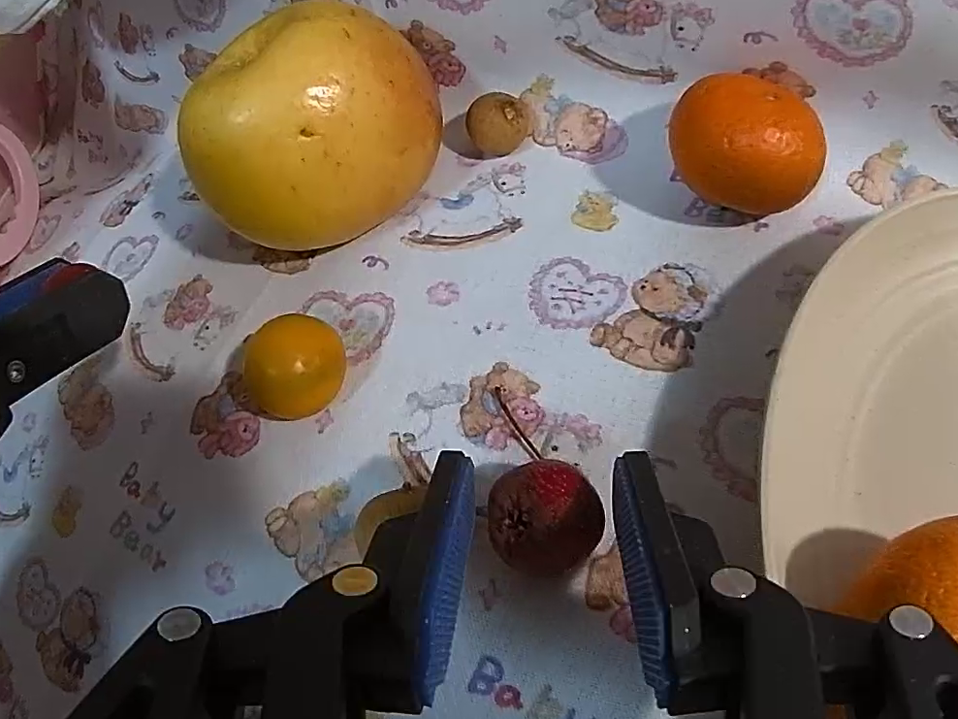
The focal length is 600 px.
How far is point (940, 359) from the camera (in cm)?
14.0
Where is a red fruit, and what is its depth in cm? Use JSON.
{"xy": [546, 511], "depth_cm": 11.7}
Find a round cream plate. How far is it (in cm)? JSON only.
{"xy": [918, 403], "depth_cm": 13.5}
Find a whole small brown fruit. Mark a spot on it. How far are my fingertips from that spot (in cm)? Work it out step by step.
Where the fingertips would meet: pixel (549, 478), depth ≈ 12.9 cm
Whole small brown fruit: pixel (497, 122), depth ≈ 20.4 cm
Forward = object depth - fingertip depth = 20.4 - 12.9 = 7.5 cm
Right of the fingertips ≈ -1.8 cm
Down from the fingertips ≈ -10.5 cm
Straight-line distance = sqrt(forward^2 + right^2 + down^2) = sqrt(7.5^2 + (-1.8)^2 + (-10.5)^2) = 13.0 cm
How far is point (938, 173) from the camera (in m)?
0.173
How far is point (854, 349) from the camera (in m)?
0.140
